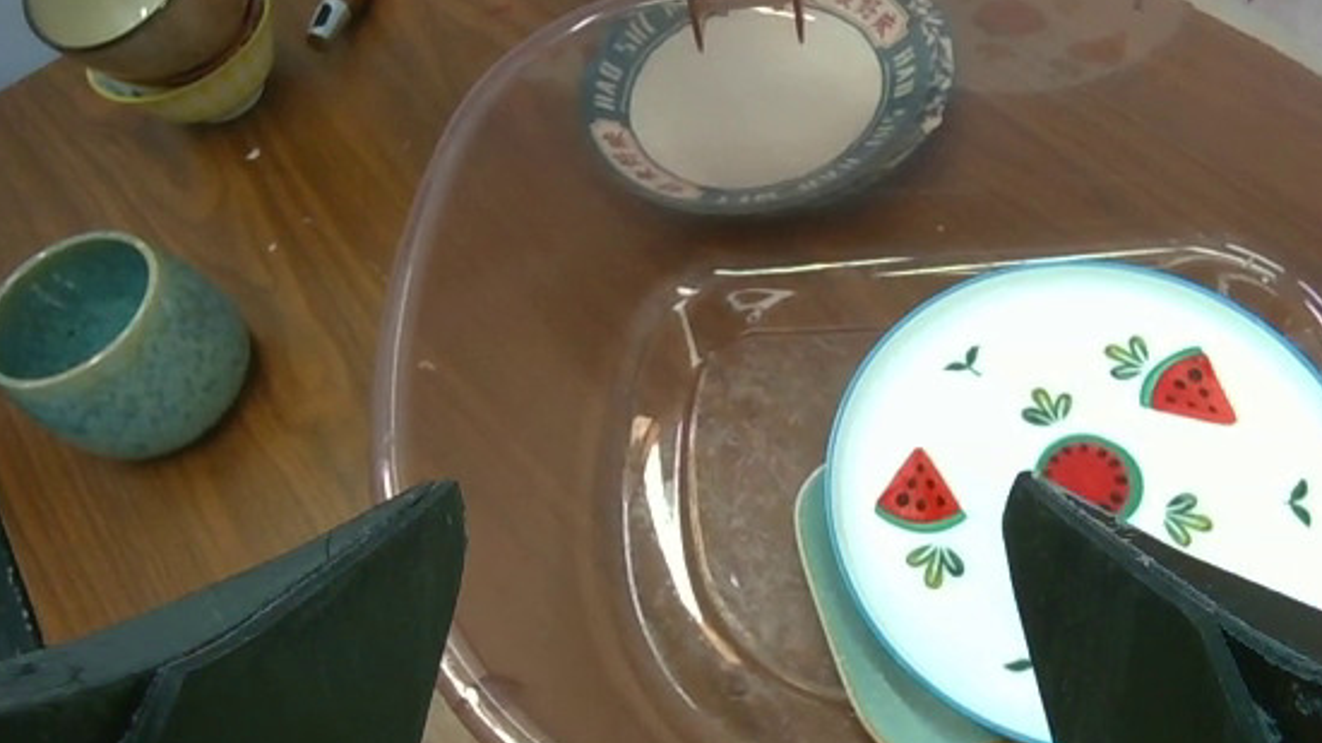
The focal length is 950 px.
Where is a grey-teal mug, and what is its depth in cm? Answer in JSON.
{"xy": [135, 357], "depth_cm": 43.9}
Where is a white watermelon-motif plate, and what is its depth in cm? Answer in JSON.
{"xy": [1118, 381], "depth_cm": 39.5}
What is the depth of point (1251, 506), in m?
0.363
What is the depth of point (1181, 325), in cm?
39.8
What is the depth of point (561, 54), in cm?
38.0
